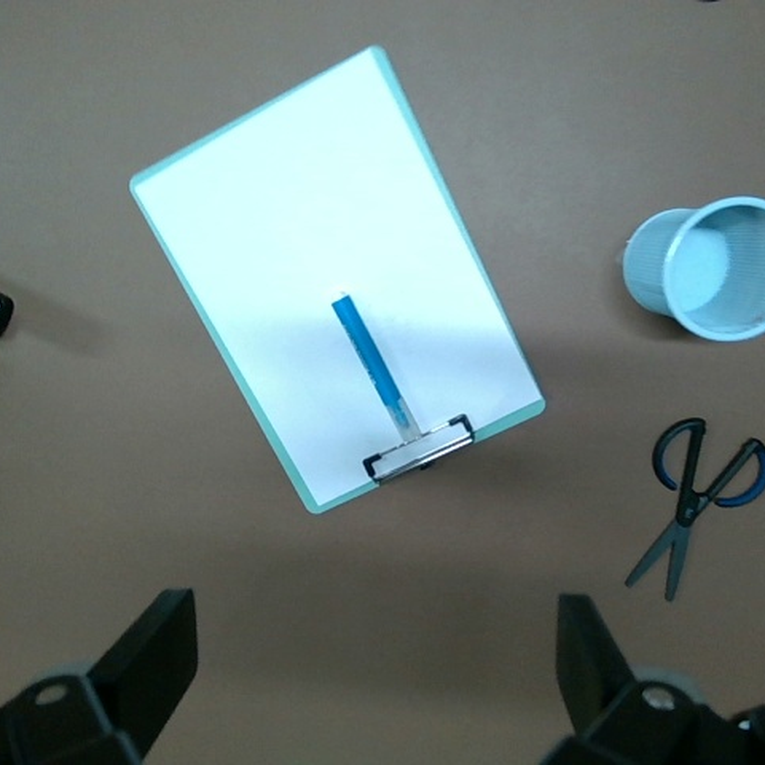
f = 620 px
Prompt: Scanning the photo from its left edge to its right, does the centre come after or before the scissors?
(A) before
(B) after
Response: (A)

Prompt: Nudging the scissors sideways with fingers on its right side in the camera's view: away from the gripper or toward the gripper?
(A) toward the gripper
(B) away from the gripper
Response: (A)

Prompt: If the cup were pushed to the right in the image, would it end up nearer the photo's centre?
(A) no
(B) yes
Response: (A)

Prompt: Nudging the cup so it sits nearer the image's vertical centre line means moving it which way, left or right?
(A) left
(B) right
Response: (A)

